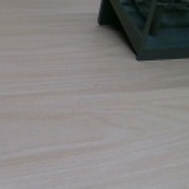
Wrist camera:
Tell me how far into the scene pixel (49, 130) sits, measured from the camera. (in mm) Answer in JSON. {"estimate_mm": 207}
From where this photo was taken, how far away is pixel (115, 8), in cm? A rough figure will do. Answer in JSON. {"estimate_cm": 36}
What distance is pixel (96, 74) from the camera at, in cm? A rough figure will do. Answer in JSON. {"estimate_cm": 28}
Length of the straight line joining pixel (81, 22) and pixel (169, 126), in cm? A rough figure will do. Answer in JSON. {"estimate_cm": 20}
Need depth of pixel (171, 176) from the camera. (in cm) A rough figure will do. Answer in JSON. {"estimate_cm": 19}
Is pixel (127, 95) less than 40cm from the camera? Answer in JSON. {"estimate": true}
